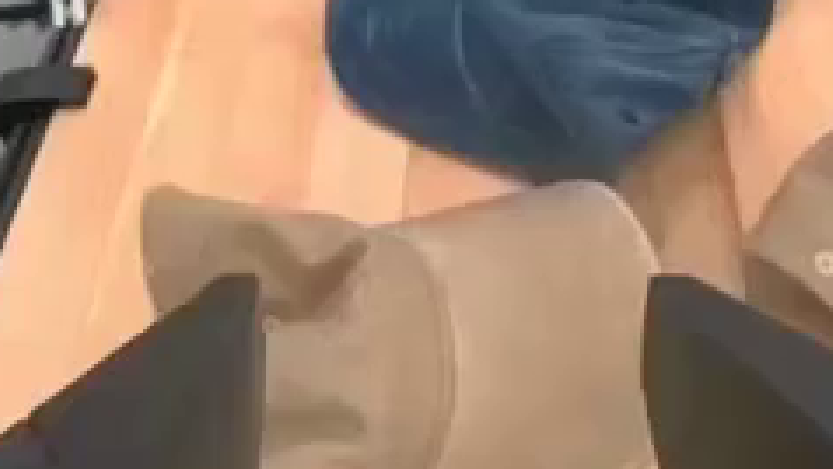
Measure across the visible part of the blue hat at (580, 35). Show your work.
True span: about 19.8 cm
Edges: (331, 45), (764, 29)
Apparent span = sqrt((764 - 331)^2 + (45 - 29)^2) = 433 px
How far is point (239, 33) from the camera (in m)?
0.606
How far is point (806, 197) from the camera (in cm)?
38.0
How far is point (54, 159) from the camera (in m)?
0.573
